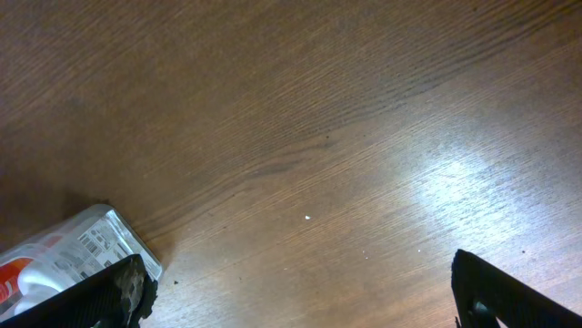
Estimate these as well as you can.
The spot at pixel (97, 74) has a depth from the camera of 0.27m.
The spot at pixel (265, 220) has a depth from the camera of 0.32m.
The spot at pixel (225, 179) has a depth from the camera of 0.30m.
The spot at pixel (507, 95) has a depth from the camera of 0.27m.
